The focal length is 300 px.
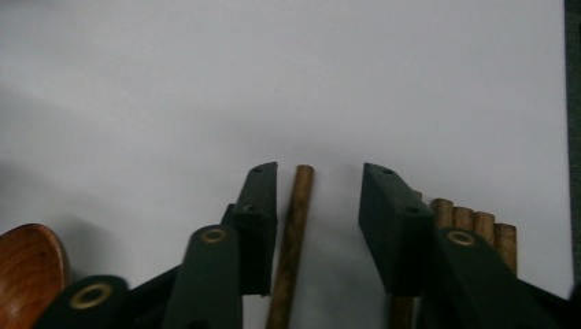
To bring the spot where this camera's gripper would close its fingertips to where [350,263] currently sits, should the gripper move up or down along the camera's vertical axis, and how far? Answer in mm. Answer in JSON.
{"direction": "down", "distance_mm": 28}

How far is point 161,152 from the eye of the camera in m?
0.12

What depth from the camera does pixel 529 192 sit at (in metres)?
0.11

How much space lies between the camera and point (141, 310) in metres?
0.06

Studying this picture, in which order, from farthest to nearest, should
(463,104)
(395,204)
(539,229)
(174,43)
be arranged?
(174,43)
(463,104)
(539,229)
(395,204)

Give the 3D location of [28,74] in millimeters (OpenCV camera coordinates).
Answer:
(-128, -44, 144)

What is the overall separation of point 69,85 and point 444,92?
176 mm

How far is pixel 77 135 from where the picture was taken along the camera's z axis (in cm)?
12.9

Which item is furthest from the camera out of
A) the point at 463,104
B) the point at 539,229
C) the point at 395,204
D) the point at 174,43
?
the point at 174,43

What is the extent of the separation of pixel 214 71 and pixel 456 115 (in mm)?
112

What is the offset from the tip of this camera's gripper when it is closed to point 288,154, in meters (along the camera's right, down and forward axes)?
(-0.010, -0.011, 0.010)

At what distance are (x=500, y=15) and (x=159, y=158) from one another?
7.27 inches

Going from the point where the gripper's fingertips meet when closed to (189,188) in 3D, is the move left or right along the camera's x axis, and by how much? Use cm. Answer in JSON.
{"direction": "left", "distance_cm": 4.8}

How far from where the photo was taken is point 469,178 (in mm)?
116

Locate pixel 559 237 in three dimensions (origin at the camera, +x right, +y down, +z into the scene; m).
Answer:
(0.096, 0.026, 0.106)

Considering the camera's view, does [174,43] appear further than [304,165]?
Yes

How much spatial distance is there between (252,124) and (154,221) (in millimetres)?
55

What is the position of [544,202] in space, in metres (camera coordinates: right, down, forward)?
(0.096, 0.014, 0.112)

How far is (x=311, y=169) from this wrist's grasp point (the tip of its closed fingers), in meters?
0.007

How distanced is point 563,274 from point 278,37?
152 mm

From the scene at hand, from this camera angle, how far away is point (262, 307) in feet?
0.32

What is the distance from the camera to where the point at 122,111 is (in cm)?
13.4

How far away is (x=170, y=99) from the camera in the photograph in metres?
0.14

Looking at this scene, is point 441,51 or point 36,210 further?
point 441,51

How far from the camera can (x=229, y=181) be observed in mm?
118

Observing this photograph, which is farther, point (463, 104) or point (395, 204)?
point (463, 104)

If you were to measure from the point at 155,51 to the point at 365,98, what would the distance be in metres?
0.11
